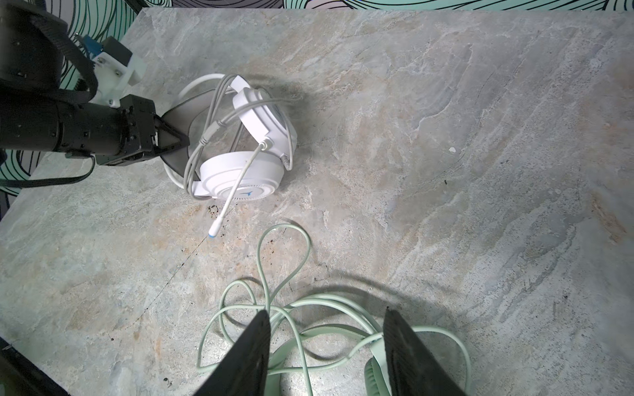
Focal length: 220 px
Input: Is the pale mint green over-ear headset @ 377,380 found on the right side of the jaws from the camera's view?
Output: yes
Input: Depth reading at the pale mint green over-ear headset @ 377,380? Use a full sentence.
Output: The pale mint green over-ear headset @ 377,380 sits 18.4 cm from the camera.
Input: Along the hand's up/down axis, how far is the pale mint green over-ear headset @ 377,380 from the gripper's pointing line? Use a full sentence.
Output: For the arm to point straight at the pale mint green over-ear headset @ 377,380, its up/down shift in the gripper's own frame is 12.4 cm down.
